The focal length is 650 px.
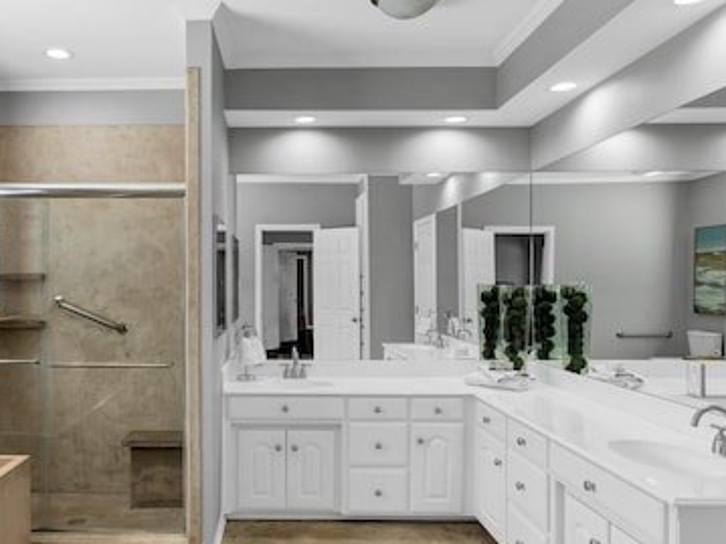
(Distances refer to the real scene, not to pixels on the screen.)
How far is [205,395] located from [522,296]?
1869 mm

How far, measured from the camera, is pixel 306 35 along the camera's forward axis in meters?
3.28

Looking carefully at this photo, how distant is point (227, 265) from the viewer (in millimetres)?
3574

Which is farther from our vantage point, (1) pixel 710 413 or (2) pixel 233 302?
(2) pixel 233 302

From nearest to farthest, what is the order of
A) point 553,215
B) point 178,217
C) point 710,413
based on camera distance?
point 710,413 < point 178,217 < point 553,215

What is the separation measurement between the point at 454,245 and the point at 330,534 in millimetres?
1793

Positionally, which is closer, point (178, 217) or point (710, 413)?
point (710, 413)

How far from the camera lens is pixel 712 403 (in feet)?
8.64

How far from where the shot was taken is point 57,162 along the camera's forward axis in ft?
12.5

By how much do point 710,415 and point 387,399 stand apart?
1.46 meters

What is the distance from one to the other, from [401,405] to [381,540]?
2.32 ft

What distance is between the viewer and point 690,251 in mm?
2827

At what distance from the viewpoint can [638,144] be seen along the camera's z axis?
305cm

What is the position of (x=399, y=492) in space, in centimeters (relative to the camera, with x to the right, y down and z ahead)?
(18, 119, 353)

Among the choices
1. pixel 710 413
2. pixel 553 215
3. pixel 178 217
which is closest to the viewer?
pixel 710 413

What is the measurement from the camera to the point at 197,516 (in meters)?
2.98

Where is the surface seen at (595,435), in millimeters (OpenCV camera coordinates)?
(877, 639, 2683)

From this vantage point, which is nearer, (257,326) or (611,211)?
(611,211)

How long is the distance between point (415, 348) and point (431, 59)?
5.47 ft

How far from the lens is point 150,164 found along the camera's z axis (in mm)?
3866

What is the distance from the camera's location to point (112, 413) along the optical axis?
3.19 meters

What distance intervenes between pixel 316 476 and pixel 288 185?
172 centimetres

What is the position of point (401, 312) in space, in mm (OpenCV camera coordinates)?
(212, 249, 4017)
